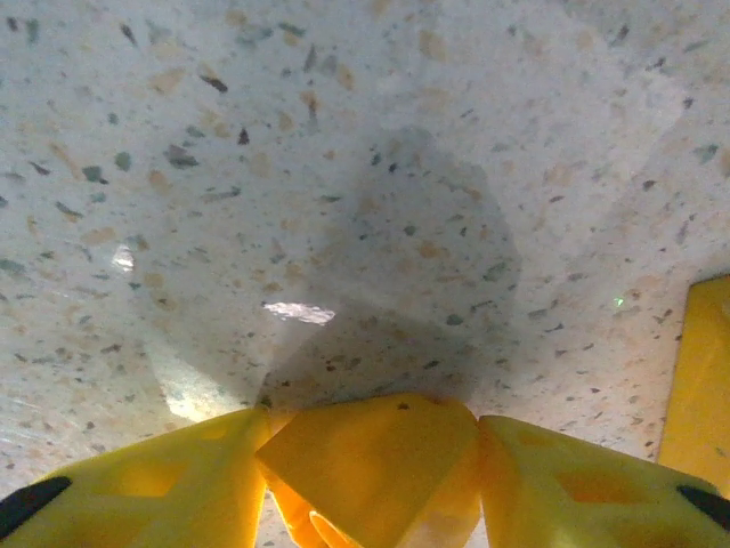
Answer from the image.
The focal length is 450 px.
the yellow lego at [376, 461] distance from lens: 7.8 centimetres
the spot at pixel [645, 418] camera distance: 10.5 centimetres
the spot at pixel [585, 207] distance from lens: 7.3 centimetres
shallower of the spot at pixel [674, 407] and the spot at pixel [486, 233]: The spot at pixel [486, 233]
camera-to-spot at pixel [306, 290] distance: 7.6 centimetres
the spot at pixel [708, 401] → the spot at pixel [645, 418] length: 1.9 centimetres
distance camera to the spot at pixel [456, 152]: 6.6 centimetres
the spot at pixel [708, 401] observed depth: 8.8 centimetres
